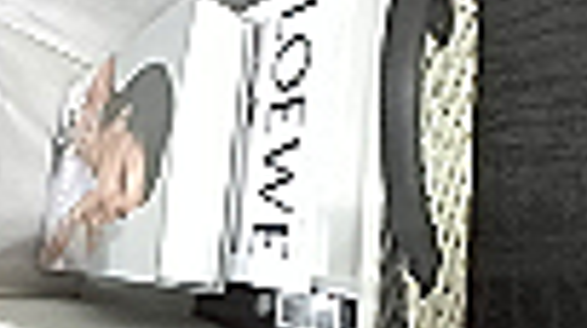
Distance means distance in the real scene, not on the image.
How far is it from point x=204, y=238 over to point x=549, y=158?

23.6 cm

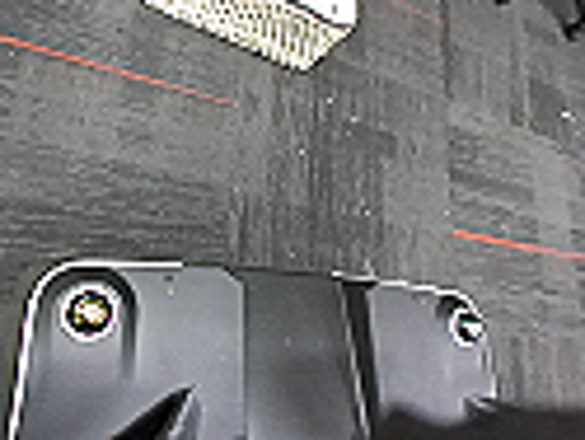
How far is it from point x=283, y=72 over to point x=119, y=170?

44.0 cm

